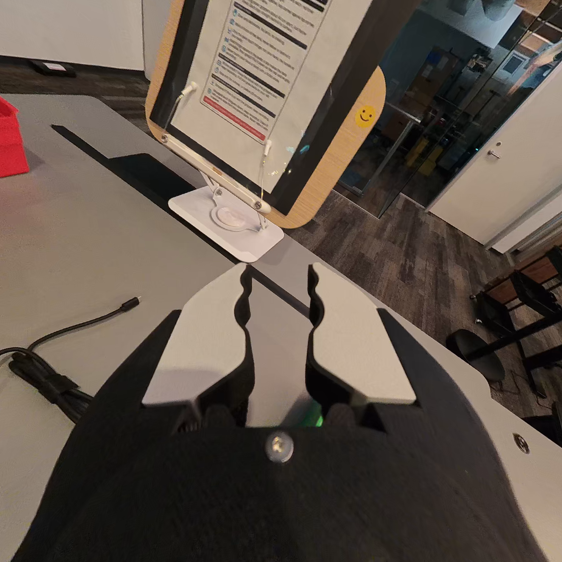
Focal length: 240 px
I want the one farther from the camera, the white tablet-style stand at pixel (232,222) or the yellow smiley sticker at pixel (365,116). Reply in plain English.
Of the white tablet-style stand at pixel (232,222) and the yellow smiley sticker at pixel (365,116), the one sitting further away is the white tablet-style stand.
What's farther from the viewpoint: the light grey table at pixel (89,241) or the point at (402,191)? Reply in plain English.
Of the light grey table at pixel (89,241) and the point at (402,191), the camera is farther from the point at (402,191).
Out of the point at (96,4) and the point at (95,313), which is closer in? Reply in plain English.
Between the point at (96,4) and the point at (95,313), the one closer to the camera is the point at (95,313).
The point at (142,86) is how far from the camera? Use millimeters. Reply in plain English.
Seen from the camera, the point at (142,86) lies at a depth of 2630 mm.
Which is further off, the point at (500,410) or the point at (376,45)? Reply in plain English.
Between the point at (376,45) and the point at (500,410), the one that lies farther from the camera is the point at (500,410).
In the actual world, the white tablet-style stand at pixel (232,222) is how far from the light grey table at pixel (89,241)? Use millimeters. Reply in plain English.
distance from the white tablet-style stand at pixel (232,222) to the light grey table at pixel (89,241) is roughly 250 mm
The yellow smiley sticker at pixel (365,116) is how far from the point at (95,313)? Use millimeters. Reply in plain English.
In the real scene, the point at (95,313) and the yellow smiley sticker at pixel (365,116) are separated by 436 mm, point to point.
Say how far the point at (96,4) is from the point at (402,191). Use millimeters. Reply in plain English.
The point at (96,4) and the point at (402,191) are 3918 mm apart.
